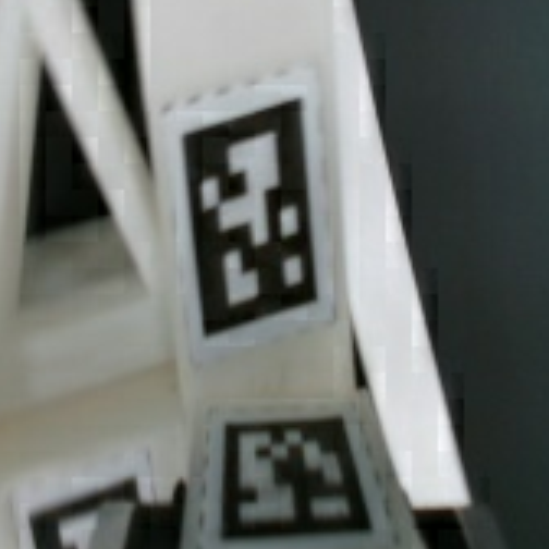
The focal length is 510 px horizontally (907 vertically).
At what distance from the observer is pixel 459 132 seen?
0.610 feet

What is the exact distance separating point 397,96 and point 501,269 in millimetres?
57

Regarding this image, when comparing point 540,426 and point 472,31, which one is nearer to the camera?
point 472,31

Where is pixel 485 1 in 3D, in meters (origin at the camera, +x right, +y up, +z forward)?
(0.072, 0.052, 0.178)

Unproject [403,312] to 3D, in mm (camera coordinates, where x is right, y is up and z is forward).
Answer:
(40, -7, 162)

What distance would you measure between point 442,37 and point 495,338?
0.229 ft

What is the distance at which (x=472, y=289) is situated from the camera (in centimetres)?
19.8

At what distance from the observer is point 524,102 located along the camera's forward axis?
0.19 meters

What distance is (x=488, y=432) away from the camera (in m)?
0.21

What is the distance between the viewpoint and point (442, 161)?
188 millimetres

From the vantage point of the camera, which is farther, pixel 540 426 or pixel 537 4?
pixel 540 426

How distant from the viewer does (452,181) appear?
189 mm

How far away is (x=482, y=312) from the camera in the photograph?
0.657 feet

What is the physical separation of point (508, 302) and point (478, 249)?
18 millimetres

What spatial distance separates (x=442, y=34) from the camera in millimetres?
179

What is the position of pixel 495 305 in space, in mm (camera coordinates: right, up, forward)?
(84, -7, 200)

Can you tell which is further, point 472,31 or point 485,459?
point 485,459

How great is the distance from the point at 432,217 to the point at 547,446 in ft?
0.25

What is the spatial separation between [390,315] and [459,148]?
51 mm

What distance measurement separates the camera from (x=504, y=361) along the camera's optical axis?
0.20 meters
